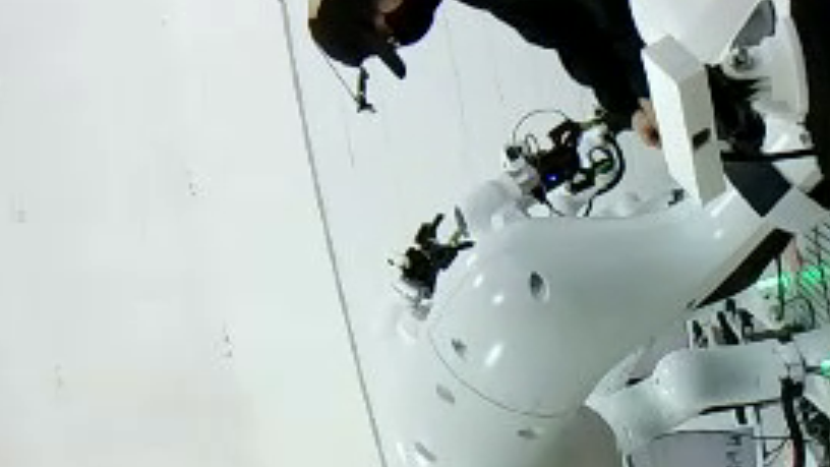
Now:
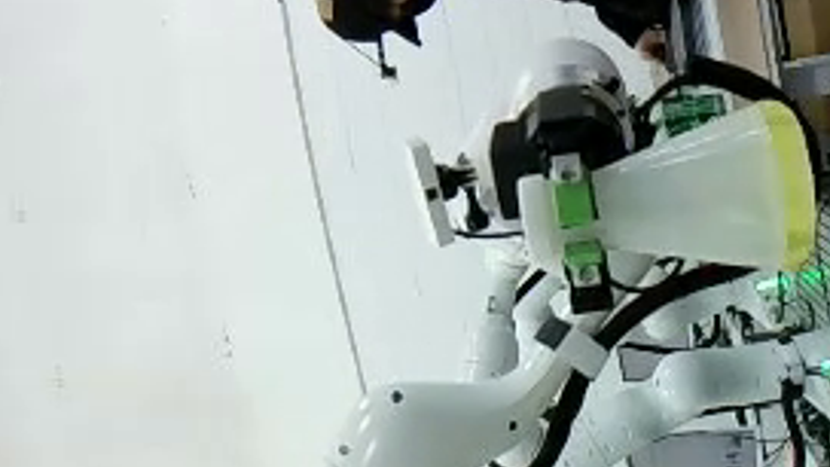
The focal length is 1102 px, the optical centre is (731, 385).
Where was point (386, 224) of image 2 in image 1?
[386, 223]
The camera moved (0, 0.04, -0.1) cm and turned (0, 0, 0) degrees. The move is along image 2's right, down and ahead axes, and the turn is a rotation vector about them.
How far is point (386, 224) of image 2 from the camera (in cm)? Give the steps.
Match in image 1: (386, 223)
Lens distortion: too large to triangulate
Depth ~ 401.8 cm
